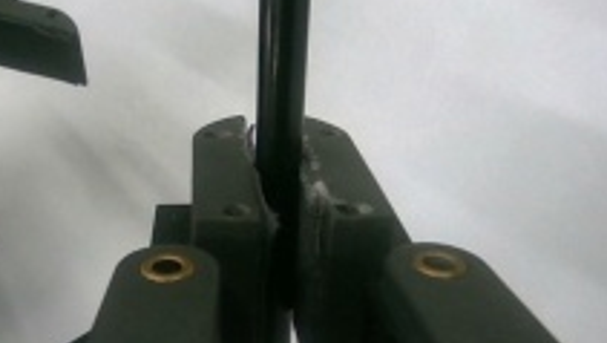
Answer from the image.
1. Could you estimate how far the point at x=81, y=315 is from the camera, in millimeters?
228
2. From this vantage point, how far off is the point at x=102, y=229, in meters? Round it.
0.25
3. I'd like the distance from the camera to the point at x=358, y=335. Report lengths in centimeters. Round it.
8
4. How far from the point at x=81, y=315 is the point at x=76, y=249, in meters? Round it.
0.03
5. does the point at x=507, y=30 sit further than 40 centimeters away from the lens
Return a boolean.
False
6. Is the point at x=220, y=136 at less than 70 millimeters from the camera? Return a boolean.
False
